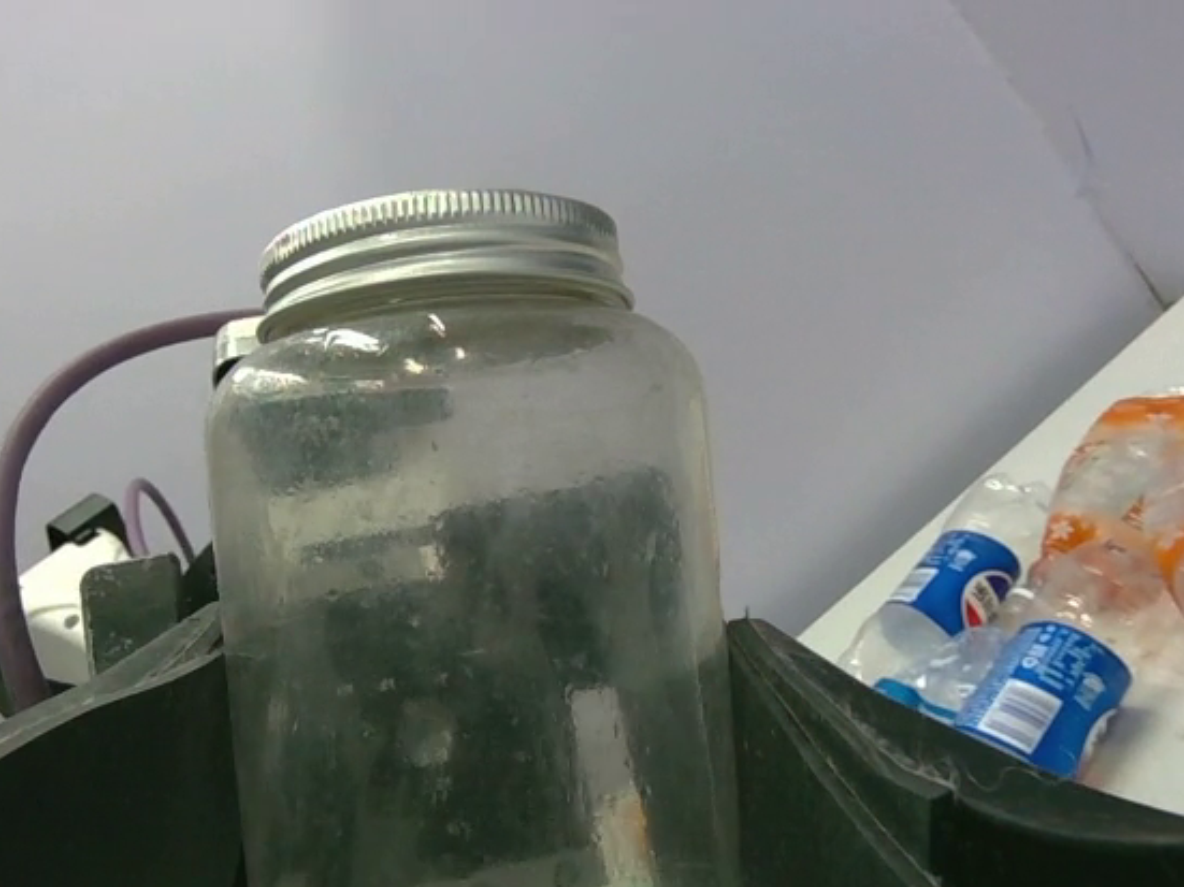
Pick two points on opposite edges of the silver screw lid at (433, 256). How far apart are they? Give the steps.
Actual size ≈ 4.6 cm
Edges: (260, 272), (615, 240)
Apparent size = √((615 − 260)² + (272 − 240)²) = 356 px
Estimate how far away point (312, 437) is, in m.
0.106
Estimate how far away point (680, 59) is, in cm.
77.3
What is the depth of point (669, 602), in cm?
11.2
